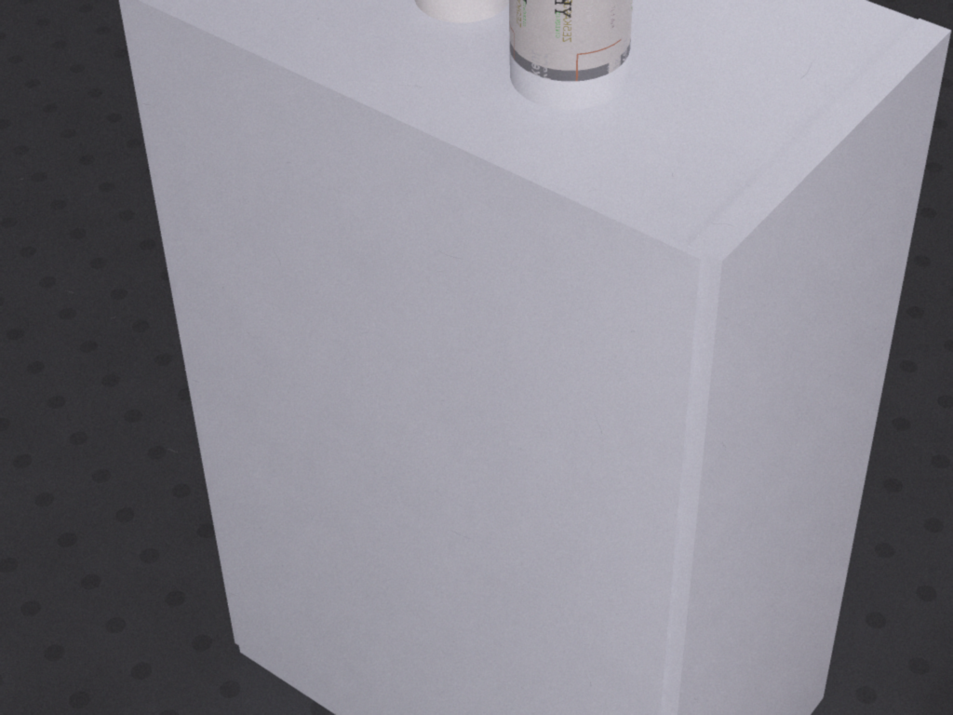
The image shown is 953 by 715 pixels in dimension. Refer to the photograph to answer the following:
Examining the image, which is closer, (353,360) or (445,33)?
(445,33)

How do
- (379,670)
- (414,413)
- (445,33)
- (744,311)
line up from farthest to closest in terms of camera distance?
1. (379,670)
2. (414,413)
3. (445,33)
4. (744,311)

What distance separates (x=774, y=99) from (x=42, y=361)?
0.792m

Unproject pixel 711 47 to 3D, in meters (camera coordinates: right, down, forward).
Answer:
(0.106, -0.139, 0.836)

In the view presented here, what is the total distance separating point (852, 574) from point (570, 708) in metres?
0.341

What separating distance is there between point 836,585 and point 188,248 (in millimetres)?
432

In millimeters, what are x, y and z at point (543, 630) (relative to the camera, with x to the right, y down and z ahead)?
(35, 143, 976)

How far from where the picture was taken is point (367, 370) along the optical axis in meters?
0.936

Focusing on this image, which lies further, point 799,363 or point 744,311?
point 799,363

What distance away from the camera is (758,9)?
85.7cm

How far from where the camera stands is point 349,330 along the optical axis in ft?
3.032

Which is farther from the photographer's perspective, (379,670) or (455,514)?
(379,670)

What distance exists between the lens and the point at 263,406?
1.023 metres

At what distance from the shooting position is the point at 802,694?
3.786 ft

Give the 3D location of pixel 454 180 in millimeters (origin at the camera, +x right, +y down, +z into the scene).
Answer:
(-9, -76, 802)

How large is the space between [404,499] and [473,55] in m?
0.262

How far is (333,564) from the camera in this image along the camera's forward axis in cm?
108.1

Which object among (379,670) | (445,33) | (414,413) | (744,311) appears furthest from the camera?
(379,670)

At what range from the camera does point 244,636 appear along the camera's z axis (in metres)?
1.219

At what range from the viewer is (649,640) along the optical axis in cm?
91.9

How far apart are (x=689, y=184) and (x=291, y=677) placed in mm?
563

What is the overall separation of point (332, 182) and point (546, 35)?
136 millimetres

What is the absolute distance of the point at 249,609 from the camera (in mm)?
1189
